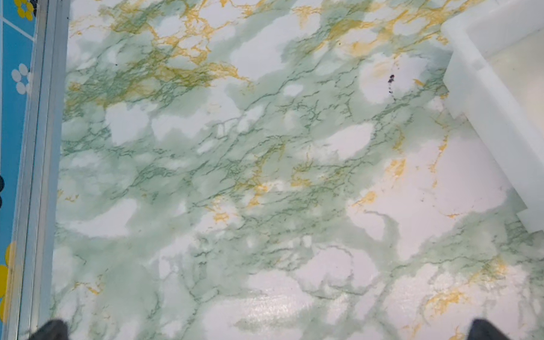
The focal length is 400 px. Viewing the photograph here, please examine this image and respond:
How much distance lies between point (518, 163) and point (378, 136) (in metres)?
0.098

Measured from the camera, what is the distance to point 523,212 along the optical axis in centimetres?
29.7

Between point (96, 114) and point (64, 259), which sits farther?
point (96, 114)

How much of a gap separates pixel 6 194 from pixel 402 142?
38.4 centimetres

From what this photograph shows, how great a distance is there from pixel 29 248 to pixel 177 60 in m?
0.215

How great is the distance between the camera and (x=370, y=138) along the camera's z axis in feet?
1.092

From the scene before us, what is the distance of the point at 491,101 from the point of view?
254 mm

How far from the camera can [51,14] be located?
1.443 feet

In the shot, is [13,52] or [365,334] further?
[13,52]

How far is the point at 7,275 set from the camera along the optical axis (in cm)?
39.8

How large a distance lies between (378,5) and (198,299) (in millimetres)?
281

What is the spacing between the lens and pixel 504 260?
0.300 meters

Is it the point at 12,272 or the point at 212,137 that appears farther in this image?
the point at 12,272

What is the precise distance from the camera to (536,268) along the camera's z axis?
0.968ft

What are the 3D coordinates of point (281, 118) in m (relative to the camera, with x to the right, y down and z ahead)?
(0.009, -0.044, 0.350)

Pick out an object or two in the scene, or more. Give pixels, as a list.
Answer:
- bin (491, 123)

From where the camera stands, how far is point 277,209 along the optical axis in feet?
1.099

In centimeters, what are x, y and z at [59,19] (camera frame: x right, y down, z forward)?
(-23.9, -16.0, 42.8)
